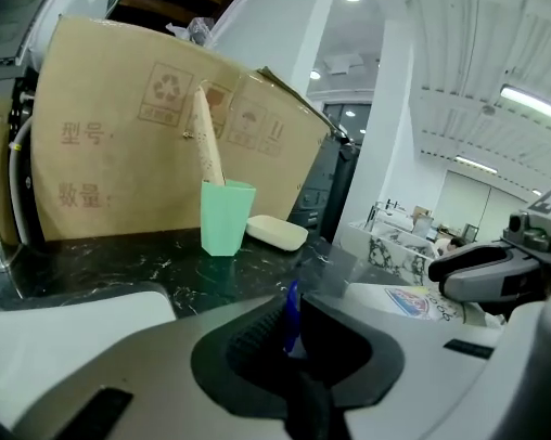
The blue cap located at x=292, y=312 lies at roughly 0.099 metres from the camera.
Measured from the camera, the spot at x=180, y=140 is 0.186 metres away.
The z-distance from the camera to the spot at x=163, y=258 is 0.180 metres.
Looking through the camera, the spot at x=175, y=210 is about 0.232 metres away.
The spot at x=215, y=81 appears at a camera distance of 0.168 metres.
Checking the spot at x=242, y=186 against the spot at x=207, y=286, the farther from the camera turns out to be the spot at x=242, y=186.
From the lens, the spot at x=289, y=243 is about 0.255 metres away.
